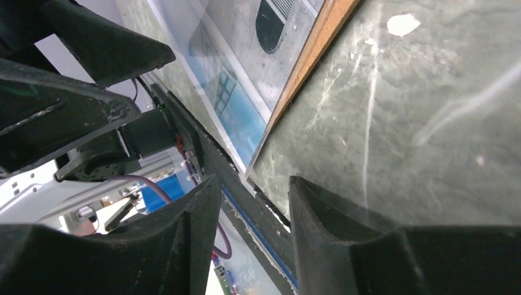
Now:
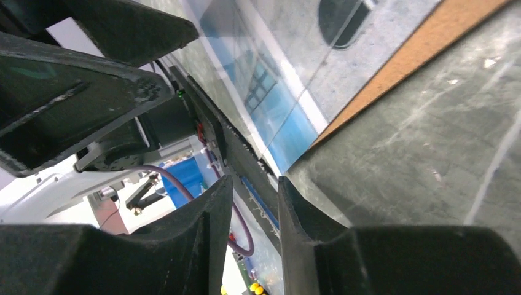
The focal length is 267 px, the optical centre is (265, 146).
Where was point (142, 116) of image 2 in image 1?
[122, 129]
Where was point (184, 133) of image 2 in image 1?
[164, 144]
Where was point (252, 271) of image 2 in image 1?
[234, 285]
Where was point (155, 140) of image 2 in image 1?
[136, 151]
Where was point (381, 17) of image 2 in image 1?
[290, 29]
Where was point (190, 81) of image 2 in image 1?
[170, 96]
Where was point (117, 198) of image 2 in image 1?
[95, 218]
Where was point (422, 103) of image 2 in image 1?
[326, 88]
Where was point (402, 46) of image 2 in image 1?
[304, 47]
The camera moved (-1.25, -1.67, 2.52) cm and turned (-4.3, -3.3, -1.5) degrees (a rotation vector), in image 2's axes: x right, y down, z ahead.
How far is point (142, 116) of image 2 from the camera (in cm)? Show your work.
In image 1: (122, 129)
Lens distortion: small
Corrected for the turn = (122, 129) rotated by (4.3, 3.3, 1.5) degrees = (141, 106)
Disparity in y = 106 - 116 = -10 px
Pixels from centre = 106 - 146 = -40 px
Depth = (focal length * move down - pixels from centre * move ahead) / disparity = (267 * (-1.67) - (-40) * 2.52) / (-10) = (-445.89 - (-100.8)) / (-10) = -345.09 / (-10) = 34.5 cm
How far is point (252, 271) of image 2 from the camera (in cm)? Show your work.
In image 1: (234, 285)
Lens distortion: small
Corrected for the turn = (234, 285) rotated by (4.3, 3.3, 1.5) degrees = (247, 259)
Disparity in y = 259 - 271 = -12 px
Pixels from centre = 259 - 146 = 113 px
Depth = (focal length * move down - pixels from centre * move ahead) / disparity = (267 * (-1.67) - 113 * 2.52) / (-12) = (-445.89 - 284.76) / (-12) = -730.65 / (-12) = 60.9 cm
